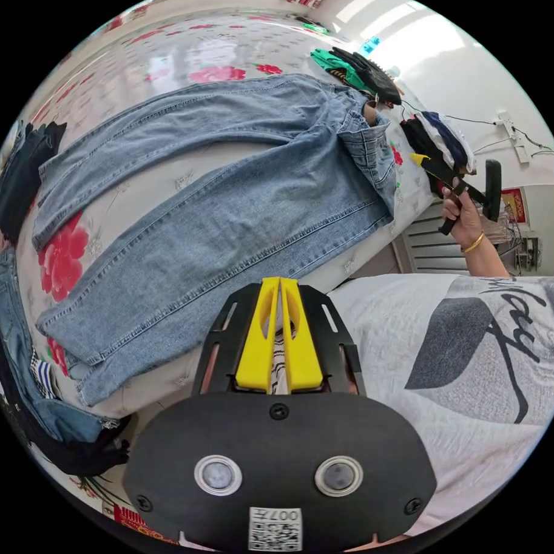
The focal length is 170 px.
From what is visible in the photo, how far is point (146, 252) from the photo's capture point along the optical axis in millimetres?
251

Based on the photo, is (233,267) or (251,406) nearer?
(251,406)

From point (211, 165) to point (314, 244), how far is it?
0.263 meters

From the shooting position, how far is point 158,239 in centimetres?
25.5

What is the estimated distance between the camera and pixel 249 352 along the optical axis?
71 mm

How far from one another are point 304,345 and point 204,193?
0.306 meters

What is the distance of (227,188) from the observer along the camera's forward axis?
0.286 metres

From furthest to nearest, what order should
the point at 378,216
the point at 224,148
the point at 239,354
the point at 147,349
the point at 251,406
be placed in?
1. the point at 378,216
2. the point at 224,148
3. the point at 147,349
4. the point at 239,354
5. the point at 251,406

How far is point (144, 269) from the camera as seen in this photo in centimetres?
24.8

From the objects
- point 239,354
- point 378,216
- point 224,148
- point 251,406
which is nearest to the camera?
point 251,406

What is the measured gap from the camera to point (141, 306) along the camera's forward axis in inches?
9.60

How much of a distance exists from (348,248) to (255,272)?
0.733 ft

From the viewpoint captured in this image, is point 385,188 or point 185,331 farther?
point 385,188

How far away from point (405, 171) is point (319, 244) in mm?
531

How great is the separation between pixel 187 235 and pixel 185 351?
197 millimetres

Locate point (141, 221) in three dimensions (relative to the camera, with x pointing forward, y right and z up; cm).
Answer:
(24.4, -24.7, 10.2)

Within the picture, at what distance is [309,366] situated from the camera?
65 millimetres

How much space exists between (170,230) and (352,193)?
1.323 ft

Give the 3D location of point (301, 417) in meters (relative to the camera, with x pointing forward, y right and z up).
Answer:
(0.044, 0.008, -0.046)

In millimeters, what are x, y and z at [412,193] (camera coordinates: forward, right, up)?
(479, 513, 319)

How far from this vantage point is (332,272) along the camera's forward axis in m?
0.366

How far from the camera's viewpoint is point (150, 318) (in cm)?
24.7

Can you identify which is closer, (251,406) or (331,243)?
(251,406)
